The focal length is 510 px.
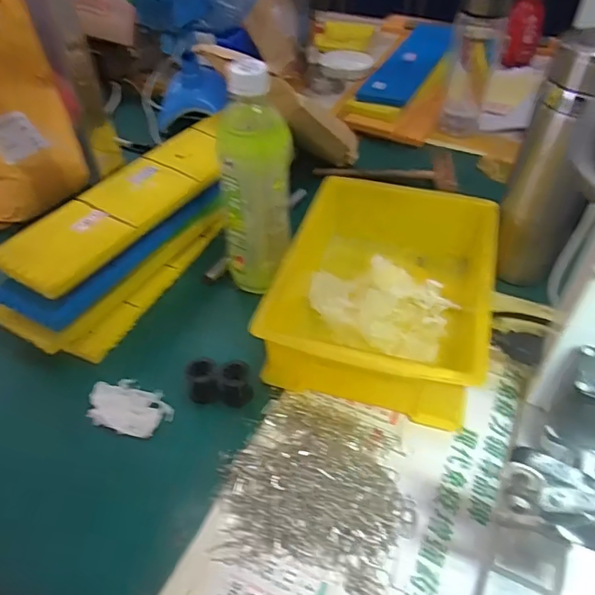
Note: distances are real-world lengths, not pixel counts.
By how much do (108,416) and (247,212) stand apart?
8.13 inches

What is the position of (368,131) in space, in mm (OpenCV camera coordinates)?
(104, -244, 757)

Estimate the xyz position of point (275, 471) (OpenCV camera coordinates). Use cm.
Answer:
(-1.6, 13.0, 38.5)

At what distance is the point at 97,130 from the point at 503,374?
44.8 cm

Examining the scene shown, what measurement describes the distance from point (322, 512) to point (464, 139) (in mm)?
587

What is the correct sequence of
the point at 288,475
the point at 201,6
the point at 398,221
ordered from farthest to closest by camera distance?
the point at 201,6 → the point at 398,221 → the point at 288,475

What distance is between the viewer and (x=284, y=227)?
49.1 centimetres

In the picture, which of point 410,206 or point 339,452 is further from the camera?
point 410,206

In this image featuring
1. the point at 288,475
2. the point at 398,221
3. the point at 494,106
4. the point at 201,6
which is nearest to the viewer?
the point at 288,475

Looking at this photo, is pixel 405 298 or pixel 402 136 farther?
pixel 402 136

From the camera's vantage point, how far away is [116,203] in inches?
19.60

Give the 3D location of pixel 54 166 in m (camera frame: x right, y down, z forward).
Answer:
(-0.279, -0.150, 0.591)

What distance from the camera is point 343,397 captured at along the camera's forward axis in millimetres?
433

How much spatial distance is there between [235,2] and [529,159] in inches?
17.58

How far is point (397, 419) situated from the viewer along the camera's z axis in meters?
0.42

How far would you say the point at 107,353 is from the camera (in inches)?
18.75

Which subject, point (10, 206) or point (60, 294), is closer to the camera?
point (60, 294)

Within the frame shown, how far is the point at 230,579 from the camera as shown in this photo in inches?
13.38

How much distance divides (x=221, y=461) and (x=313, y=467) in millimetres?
70

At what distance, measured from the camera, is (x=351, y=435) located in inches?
16.24

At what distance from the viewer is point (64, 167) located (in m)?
0.60

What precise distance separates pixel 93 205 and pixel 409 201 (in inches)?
12.58

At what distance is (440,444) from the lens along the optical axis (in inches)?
16.08
